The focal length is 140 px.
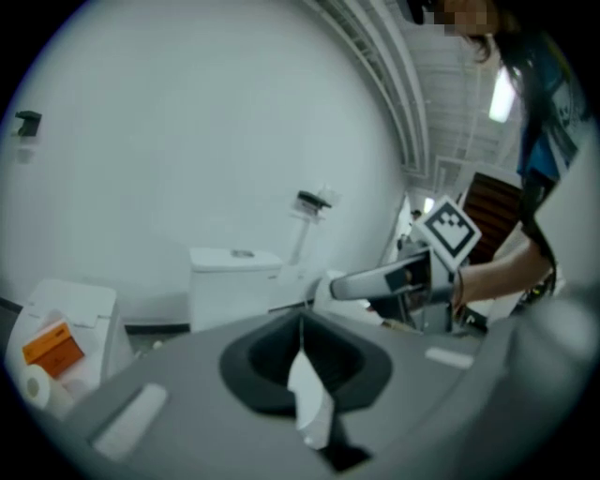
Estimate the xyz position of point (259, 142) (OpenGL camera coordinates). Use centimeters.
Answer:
(-22.7, 52.1, -65.1)

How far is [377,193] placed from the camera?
5.841 ft

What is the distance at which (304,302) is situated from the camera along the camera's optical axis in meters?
1.483

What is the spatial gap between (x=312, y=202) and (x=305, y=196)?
11.7 cm

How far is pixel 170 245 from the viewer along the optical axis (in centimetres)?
54.0

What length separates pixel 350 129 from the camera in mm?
1031

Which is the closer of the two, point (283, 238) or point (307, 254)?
point (283, 238)

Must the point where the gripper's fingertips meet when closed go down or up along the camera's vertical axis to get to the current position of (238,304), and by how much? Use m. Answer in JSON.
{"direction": "down", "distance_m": 0.203}

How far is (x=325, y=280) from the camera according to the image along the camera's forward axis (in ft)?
4.095

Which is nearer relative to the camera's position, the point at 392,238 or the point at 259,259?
the point at 259,259

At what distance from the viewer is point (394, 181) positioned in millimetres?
2122

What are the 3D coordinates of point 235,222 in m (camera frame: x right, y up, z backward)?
(-0.364, 0.097, -0.735)

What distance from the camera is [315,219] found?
1121mm

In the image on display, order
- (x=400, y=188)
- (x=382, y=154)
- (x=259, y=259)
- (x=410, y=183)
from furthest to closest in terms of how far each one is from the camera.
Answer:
(x=410, y=183) > (x=400, y=188) > (x=382, y=154) > (x=259, y=259)

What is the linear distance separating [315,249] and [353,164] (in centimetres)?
90.7

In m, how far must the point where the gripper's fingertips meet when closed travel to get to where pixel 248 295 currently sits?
0.508

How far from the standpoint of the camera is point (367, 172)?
56.70 inches

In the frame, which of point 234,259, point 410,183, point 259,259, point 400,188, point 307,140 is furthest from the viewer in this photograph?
point 410,183

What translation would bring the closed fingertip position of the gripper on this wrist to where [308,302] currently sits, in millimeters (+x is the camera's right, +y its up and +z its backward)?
(73, -659, -1428)

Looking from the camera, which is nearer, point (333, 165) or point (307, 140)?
point (307, 140)

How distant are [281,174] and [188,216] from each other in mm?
560

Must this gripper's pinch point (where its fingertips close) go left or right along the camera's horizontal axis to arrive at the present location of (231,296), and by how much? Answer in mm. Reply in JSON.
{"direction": "left", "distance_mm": 271}

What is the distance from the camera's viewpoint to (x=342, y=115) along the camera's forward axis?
0.921m

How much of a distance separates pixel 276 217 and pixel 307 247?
41.3cm

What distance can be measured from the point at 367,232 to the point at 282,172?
1608 millimetres

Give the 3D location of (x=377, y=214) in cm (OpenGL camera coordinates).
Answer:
(115.7, 40.0, -199.8)

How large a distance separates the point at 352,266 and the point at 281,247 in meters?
1.373
